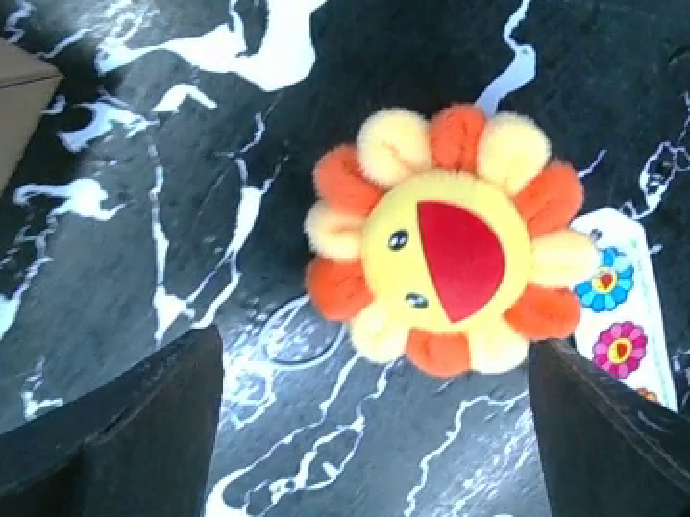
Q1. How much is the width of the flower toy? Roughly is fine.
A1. ~0.06 metres

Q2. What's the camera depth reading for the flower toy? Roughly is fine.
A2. ~0.17 metres

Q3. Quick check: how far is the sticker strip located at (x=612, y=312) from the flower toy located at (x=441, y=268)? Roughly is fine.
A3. ~0.06 metres

